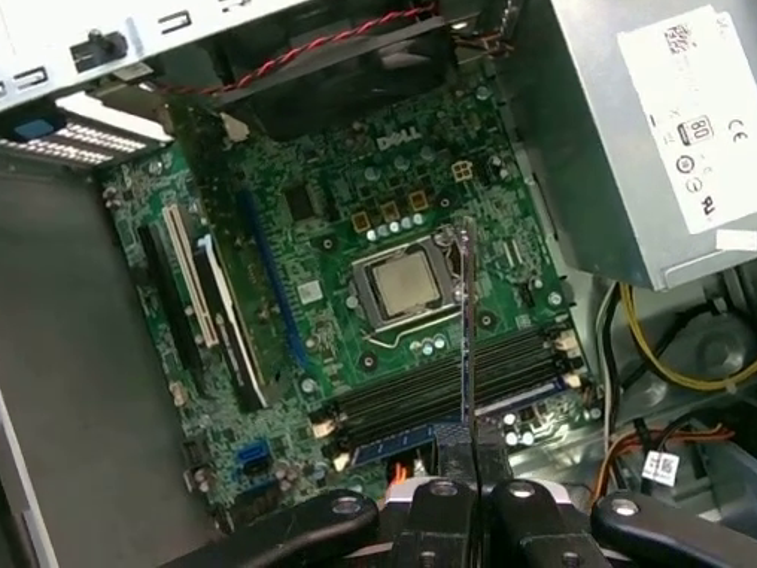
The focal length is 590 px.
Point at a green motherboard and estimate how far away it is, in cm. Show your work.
Pixel: (295, 263)
Opposite edges: (153, 336), (539, 223)
Apparent size = √((539 - 153)² + (336 - 223)²) = 402 px
Actual size ≈ 24.3 cm
Distance = focal length × actual size / apparent size = 590 × 24.3 / 402 = 35.7 cm
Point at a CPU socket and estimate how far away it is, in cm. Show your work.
Pixel: (404, 284)
Opposite edges: (358, 297), (450, 272)
Apparent size = √((450 - 358)² + (297 - 272)²) = 95 px
Actual size ≈ 5.6 cm
Distance = focal length × actual size / apparent size = 590 × 5.6 / 95 = 34.8 cm
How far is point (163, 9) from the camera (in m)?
0.202
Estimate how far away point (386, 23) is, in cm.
21.7
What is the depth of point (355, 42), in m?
0.215
